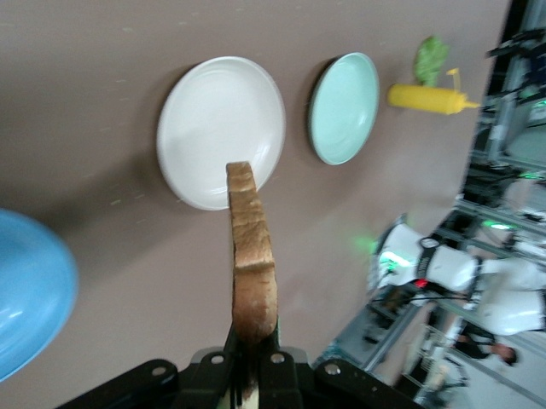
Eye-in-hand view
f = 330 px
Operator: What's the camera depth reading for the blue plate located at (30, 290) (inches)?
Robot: approximately 13.4 inches
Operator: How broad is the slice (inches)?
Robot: approximately 0.7 inches
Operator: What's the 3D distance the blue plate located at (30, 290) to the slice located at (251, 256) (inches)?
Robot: approximately 12.7 inches
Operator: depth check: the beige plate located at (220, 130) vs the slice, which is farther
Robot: the beige plate
